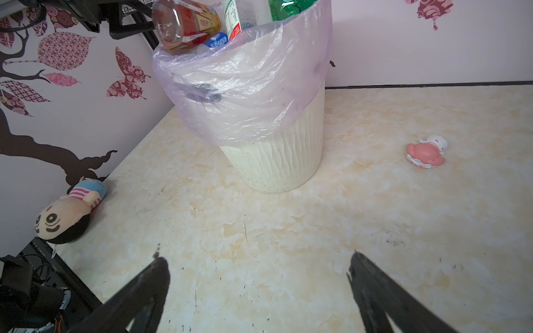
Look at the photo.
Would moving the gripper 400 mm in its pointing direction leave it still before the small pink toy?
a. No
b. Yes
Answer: a
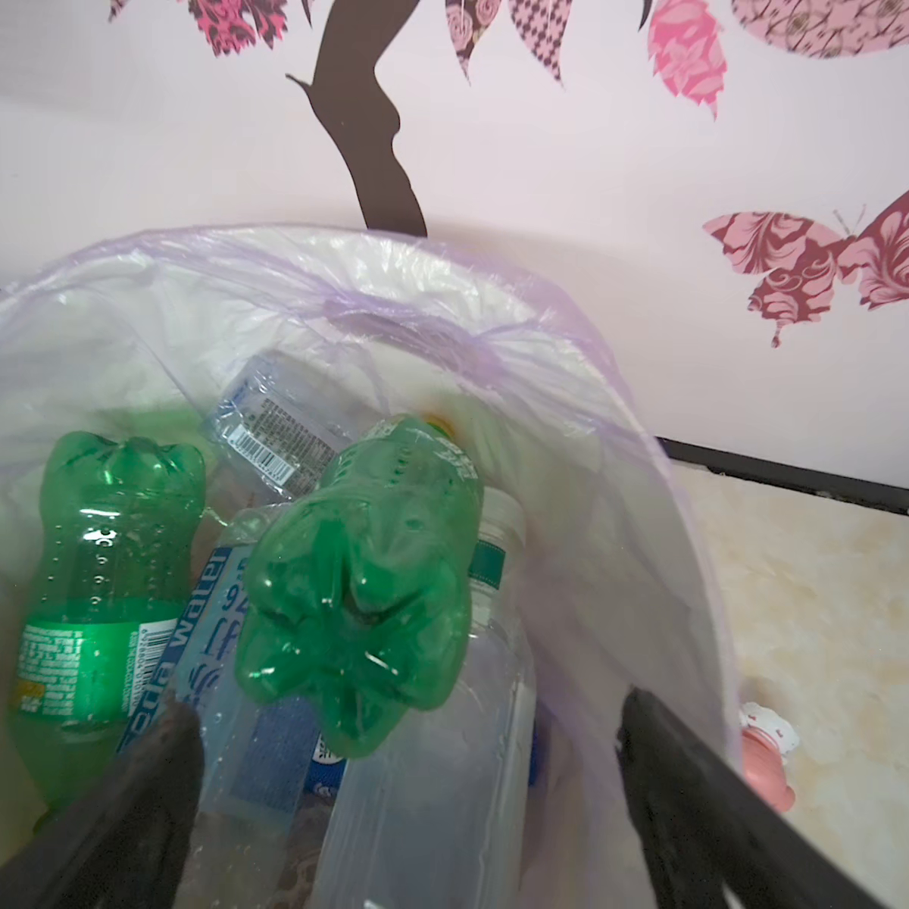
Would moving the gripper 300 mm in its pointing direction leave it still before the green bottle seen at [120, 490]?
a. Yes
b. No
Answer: b
